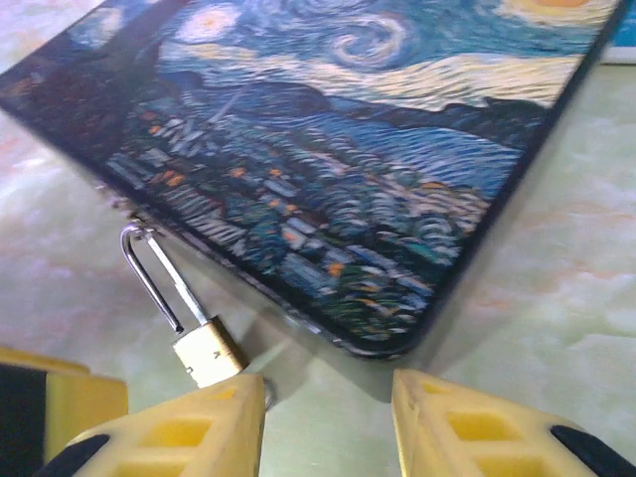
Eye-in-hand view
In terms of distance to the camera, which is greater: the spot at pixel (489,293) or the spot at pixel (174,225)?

The spot at pixel (489,293)

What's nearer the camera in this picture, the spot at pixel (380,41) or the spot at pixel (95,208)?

The spot at pixel (380,41)

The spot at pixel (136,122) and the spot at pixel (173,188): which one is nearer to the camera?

The spot at pixel (173,188)

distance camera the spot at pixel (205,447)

Around 6.0 cm

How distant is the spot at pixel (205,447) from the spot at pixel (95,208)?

Around 24.5 cm

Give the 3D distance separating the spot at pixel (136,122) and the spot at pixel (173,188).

Around 4.4 cm

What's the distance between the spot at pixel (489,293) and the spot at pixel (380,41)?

Around 11.9 cm

